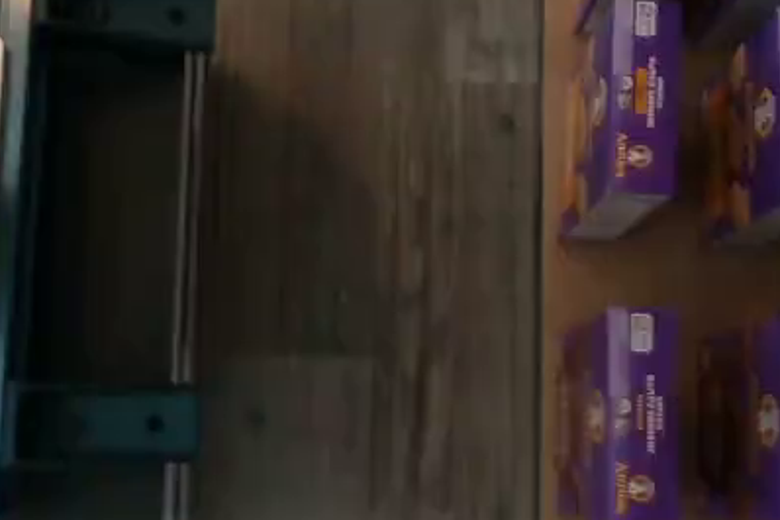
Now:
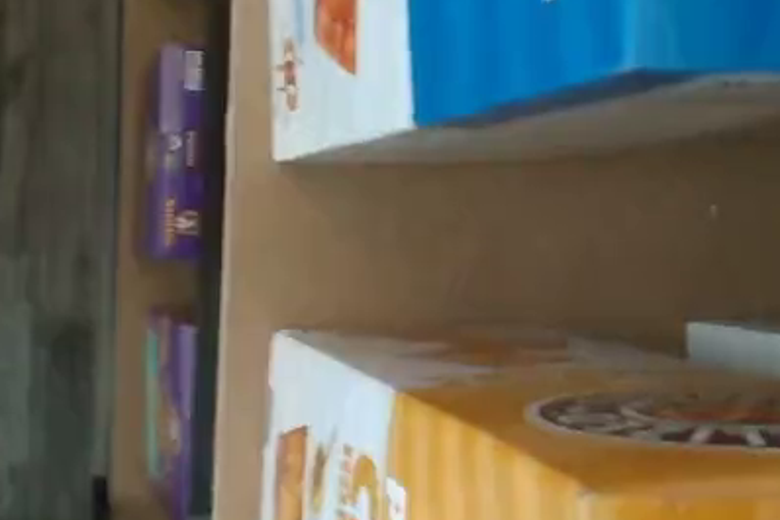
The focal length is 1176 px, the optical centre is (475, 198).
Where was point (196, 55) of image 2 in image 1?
[643, 319]
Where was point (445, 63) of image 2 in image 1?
out of view
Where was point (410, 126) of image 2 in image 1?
out of view
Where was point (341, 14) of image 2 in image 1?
out of view
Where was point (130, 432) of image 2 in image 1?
out of view
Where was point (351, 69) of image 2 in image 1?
out of view
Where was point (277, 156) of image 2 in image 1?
out of view
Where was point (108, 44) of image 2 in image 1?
[521, 299]
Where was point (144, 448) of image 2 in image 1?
out of view
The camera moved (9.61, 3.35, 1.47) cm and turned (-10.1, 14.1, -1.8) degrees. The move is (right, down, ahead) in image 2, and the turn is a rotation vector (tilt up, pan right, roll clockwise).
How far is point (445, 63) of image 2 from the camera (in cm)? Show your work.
Match in image 1: out of view, so can't triangulate
Estimated depth ≈ 17.6 cm
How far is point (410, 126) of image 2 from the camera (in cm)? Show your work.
Match in image 1: out of view, so can't triangulate
Estimated depth ≈ 19.5 cm
